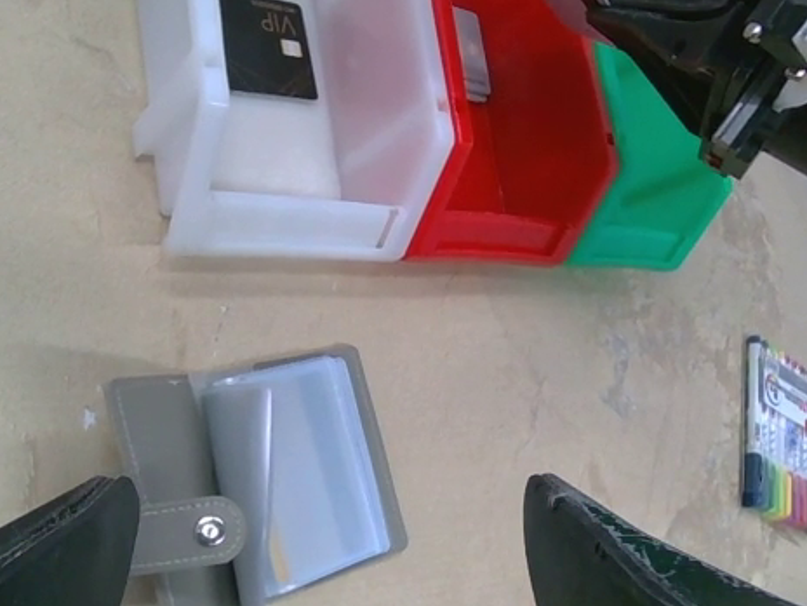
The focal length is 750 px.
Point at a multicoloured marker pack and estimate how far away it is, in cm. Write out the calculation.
Position in the image: (781, 484)
Edges: (782, 354), (782, 525)
Span in pixels = 525 - 354 = 171 px
Actual span ≈ 14.3 cm
Distance = focal length × actual span / span in pixels = 750 × 14.3 / 171 = 62.7 cm
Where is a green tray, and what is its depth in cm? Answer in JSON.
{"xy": [665, 197], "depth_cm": 49.5}
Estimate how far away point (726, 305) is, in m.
0.600
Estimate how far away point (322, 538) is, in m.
0.333
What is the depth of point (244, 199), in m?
0.302
